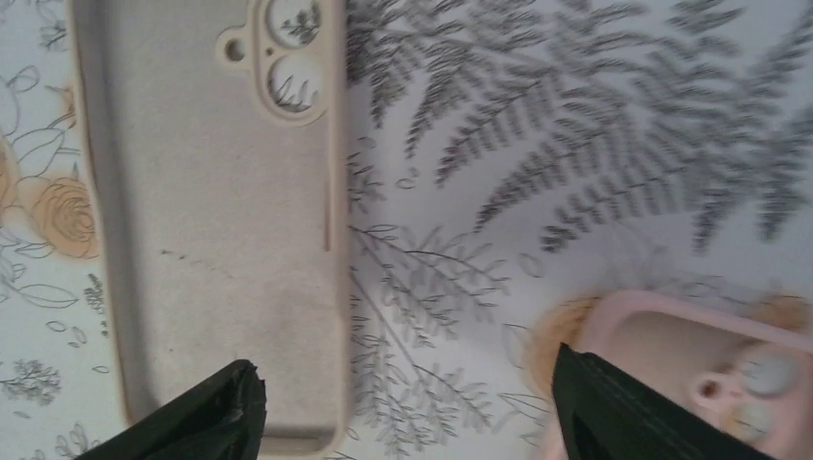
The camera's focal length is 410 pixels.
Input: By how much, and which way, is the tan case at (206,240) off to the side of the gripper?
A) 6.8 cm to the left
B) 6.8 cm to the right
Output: A
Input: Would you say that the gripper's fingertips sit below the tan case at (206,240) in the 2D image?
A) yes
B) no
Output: A
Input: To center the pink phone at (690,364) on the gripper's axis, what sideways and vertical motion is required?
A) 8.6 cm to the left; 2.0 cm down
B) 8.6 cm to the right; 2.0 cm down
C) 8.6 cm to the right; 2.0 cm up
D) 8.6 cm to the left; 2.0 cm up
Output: B
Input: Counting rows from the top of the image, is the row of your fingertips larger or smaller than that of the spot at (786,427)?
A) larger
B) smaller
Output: B
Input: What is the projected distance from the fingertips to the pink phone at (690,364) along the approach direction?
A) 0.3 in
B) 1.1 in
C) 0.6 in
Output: B
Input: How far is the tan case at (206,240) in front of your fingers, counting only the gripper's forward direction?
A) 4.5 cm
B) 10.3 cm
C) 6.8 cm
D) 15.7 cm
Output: A
